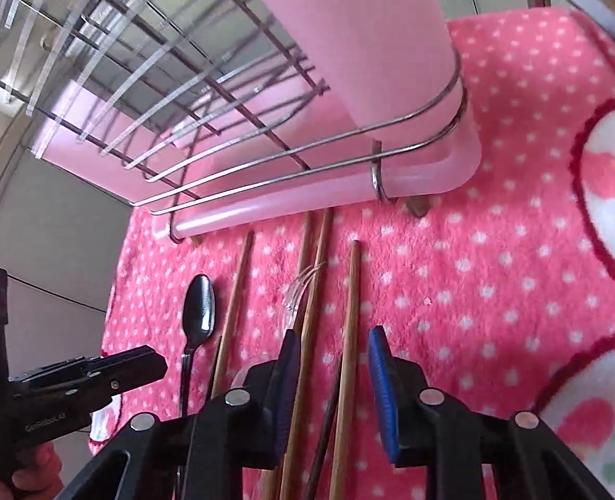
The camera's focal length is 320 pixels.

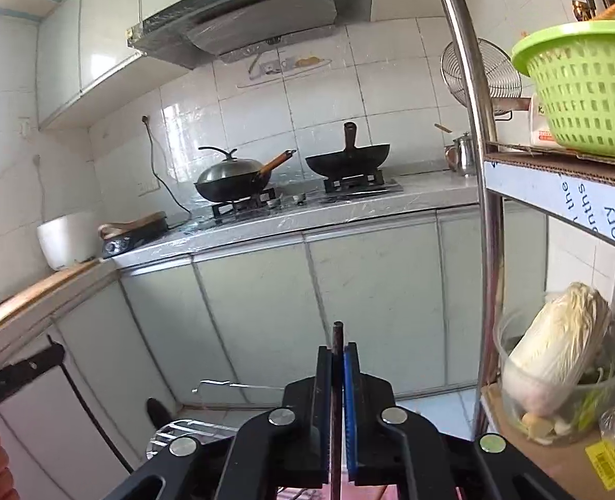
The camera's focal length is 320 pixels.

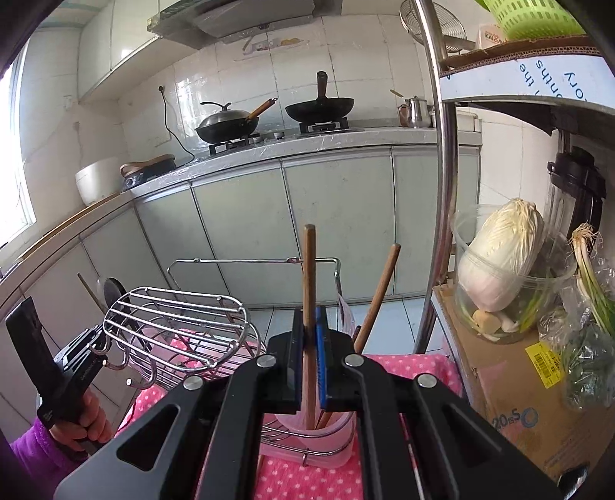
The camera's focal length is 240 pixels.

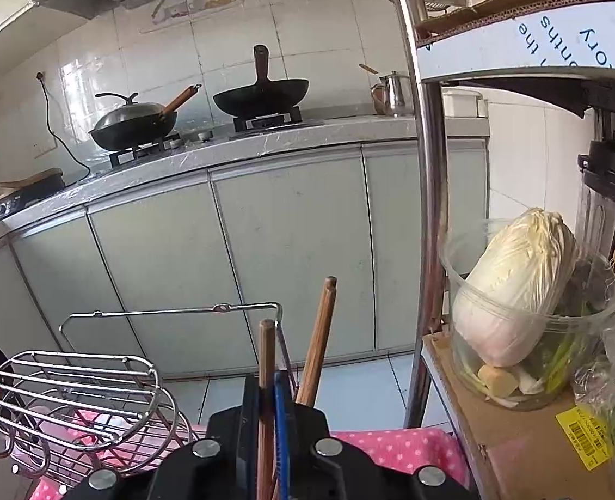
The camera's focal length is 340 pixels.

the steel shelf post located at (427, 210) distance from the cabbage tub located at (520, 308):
17.2 centimeters
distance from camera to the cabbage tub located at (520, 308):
28.9 centimeters
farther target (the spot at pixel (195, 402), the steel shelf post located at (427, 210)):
the spot at pixel (195, 402)
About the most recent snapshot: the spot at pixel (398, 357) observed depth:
112.0 centimeters
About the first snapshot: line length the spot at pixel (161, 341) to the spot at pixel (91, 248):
76.3 centimeters
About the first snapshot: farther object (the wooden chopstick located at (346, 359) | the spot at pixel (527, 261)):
the wooden chopstick located at (346, 359)
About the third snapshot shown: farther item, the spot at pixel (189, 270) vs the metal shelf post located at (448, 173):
the spot at pixel (189, 270)
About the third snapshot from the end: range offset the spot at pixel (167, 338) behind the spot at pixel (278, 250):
18.8 centimeters
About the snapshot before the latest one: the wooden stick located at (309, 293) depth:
11.0 centimeters
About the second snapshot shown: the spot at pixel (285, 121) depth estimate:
138.3 centimeters
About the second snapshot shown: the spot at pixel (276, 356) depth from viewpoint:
109.0 centimeters
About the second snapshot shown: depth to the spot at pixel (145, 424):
104.0 centimeters
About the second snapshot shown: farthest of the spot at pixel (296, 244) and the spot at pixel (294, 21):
the spot at pixel (294, 21)
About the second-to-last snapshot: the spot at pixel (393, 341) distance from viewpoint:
90.4 centimeters
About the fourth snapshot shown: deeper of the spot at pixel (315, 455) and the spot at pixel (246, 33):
the spot at pixel (246, 33)
